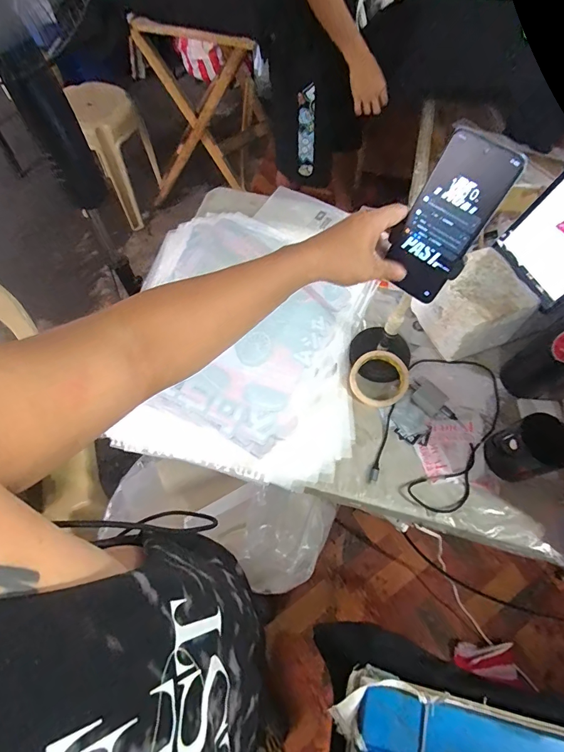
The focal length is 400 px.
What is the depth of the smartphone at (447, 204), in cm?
42.6
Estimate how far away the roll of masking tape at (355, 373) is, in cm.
67.6
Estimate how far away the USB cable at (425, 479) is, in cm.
65.2
